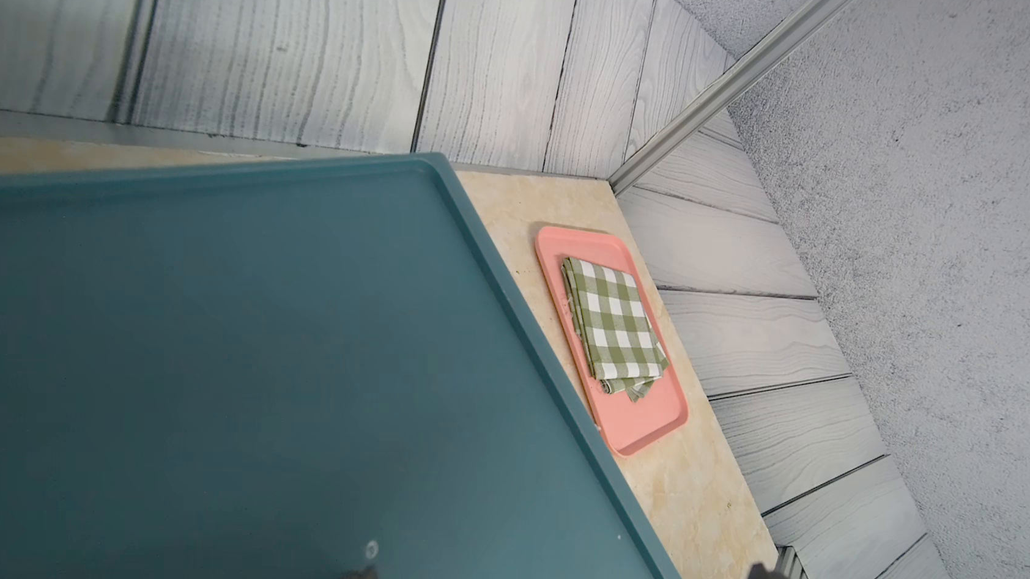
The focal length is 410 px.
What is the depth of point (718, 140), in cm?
68.1
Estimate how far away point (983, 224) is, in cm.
52.5
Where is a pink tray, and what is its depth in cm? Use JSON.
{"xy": [631, 425], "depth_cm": 55.0}
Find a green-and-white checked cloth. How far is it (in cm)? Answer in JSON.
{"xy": [623, 351], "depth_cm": 57.4}
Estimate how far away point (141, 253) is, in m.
0.094
